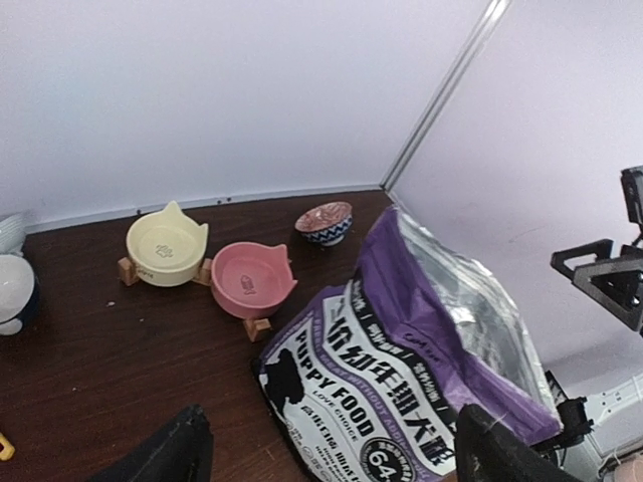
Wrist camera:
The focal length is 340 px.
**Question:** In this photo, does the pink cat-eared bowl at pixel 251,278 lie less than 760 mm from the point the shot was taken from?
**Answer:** Yes

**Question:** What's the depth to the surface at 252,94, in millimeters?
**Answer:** 548 mm

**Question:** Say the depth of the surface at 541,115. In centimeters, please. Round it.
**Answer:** 63 cm

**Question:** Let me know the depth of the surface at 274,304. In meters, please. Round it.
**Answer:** 0.49 m

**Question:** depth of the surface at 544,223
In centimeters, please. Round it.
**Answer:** 67 cm

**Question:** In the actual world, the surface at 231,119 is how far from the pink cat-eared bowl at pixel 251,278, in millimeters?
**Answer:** 288 mm

